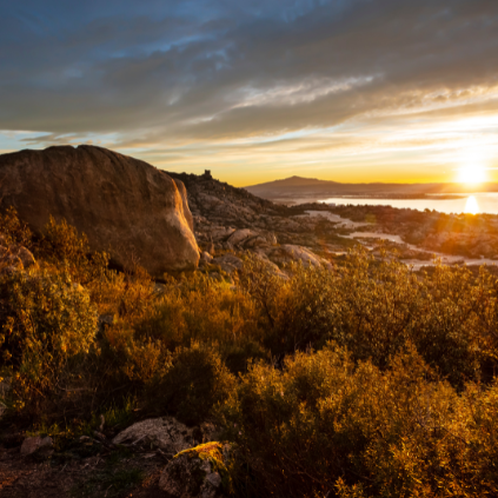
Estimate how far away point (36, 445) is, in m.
4.020
